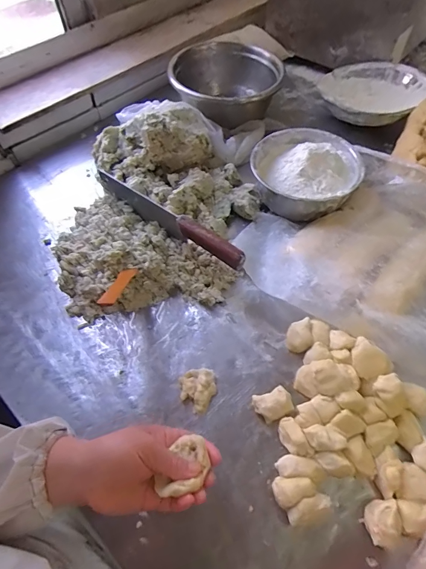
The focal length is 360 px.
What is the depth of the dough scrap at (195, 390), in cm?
49.0
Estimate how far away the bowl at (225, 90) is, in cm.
80.2
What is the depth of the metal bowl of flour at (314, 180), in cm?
64.7
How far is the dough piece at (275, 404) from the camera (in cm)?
47.3
